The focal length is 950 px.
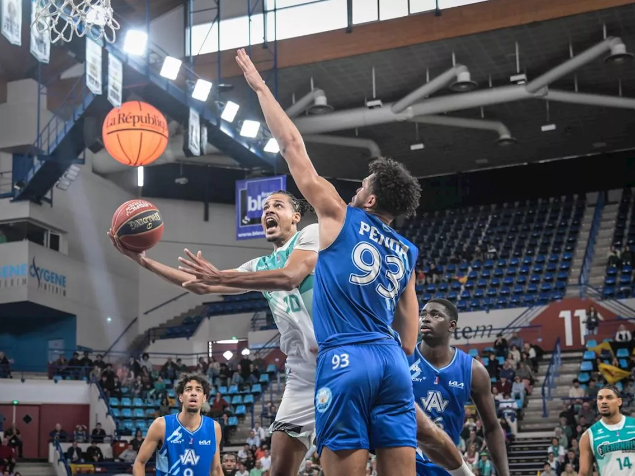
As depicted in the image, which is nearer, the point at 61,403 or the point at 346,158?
the point at 61,403

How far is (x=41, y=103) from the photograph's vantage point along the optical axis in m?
27.7

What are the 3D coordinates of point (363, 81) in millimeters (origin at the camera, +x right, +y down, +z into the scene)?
(1301, -4376, 26634)

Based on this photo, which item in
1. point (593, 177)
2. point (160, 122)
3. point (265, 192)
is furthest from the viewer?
point (593, 177)

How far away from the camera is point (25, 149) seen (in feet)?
91.4

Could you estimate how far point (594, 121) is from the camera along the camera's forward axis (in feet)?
99.7

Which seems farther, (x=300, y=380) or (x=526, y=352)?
(x=526, y=352)

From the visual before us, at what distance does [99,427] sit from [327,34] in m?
12.1

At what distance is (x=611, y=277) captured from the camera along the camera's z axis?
92.9ft

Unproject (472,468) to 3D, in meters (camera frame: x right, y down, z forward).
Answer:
(2.99, 4.45, 18.36)

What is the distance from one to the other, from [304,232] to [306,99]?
807 inches

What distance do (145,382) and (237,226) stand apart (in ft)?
21.1

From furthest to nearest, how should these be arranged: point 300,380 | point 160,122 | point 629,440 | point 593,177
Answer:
point 593,177 > point 160,122 > point 629,440 > point 300,380

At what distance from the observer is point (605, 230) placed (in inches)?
1259

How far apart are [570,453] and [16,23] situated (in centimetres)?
1296

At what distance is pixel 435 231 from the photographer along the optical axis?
34.9 meters

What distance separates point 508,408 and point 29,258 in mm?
14267

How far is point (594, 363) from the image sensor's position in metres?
23.4

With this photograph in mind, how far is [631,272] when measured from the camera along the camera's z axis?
2773 centimetres

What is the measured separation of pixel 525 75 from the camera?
24622 millimetres

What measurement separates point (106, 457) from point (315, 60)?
37.6 ft

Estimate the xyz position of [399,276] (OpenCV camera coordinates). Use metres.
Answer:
(0.44, 0.20, 5.05)
